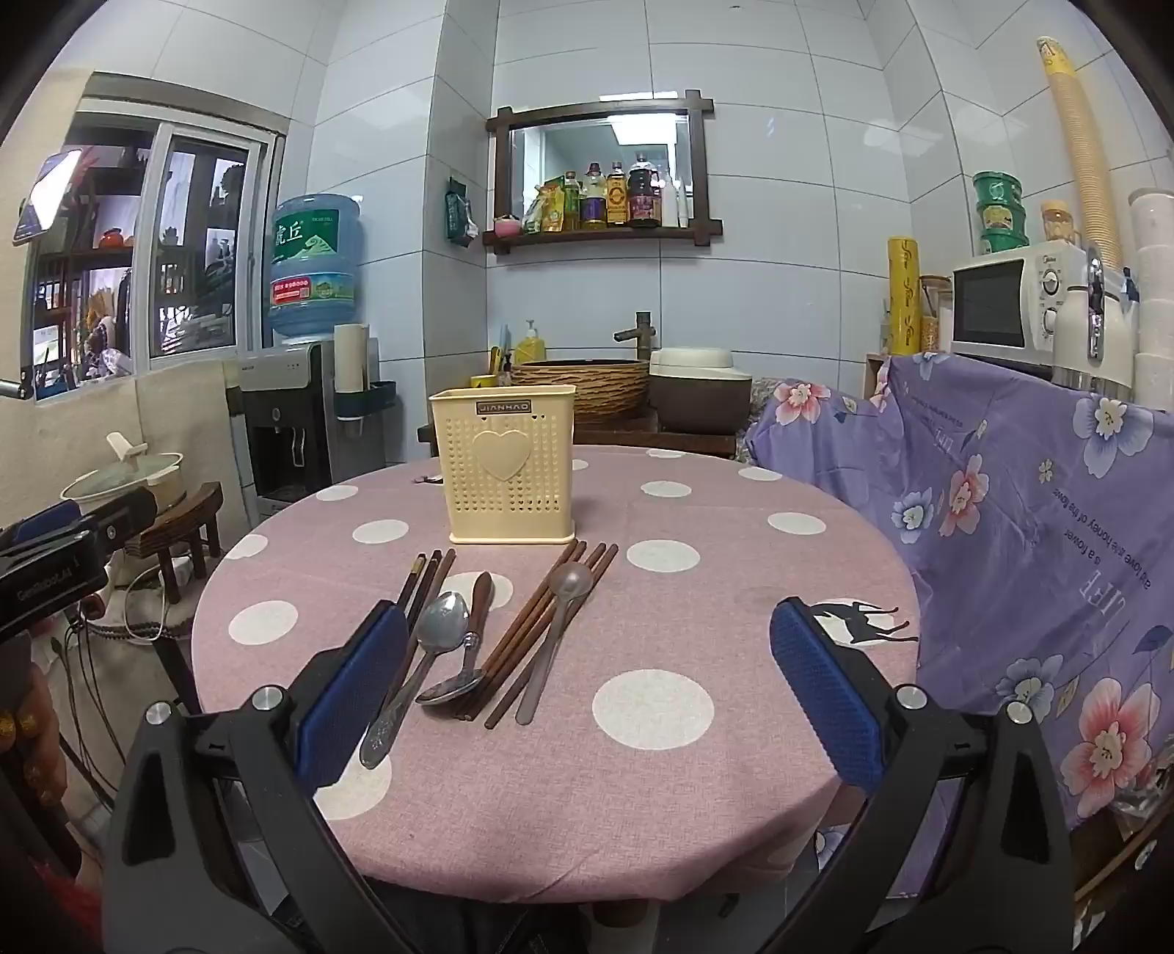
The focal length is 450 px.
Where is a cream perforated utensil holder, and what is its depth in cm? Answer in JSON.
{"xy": [503, 442], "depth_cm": 42.6}
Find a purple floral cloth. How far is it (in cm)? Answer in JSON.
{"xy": [976, 461], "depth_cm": 59.9}
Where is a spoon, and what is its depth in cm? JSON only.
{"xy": [442, 624], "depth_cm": 29.8}
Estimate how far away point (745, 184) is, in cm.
116.4
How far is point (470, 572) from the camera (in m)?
0.401
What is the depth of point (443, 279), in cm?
117.4
